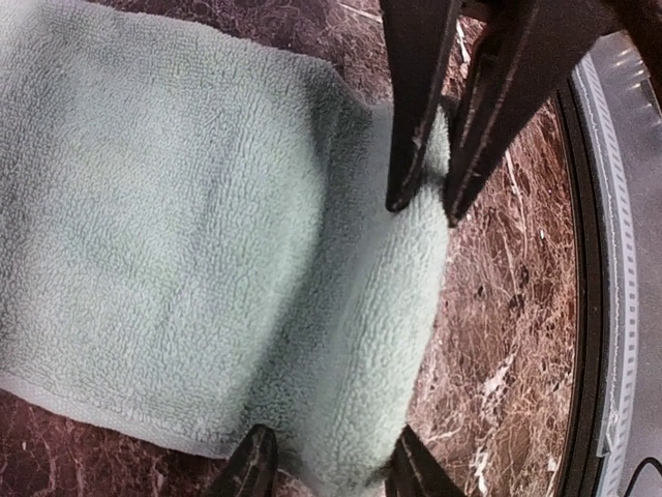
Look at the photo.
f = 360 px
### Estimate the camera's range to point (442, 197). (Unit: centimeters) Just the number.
9.2

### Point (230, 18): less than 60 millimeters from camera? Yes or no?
no

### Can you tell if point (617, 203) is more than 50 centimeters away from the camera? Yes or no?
no

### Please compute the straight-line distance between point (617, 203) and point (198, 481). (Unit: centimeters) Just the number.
34.6

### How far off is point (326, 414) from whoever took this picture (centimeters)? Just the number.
8.2

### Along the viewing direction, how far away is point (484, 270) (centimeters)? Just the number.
15.6

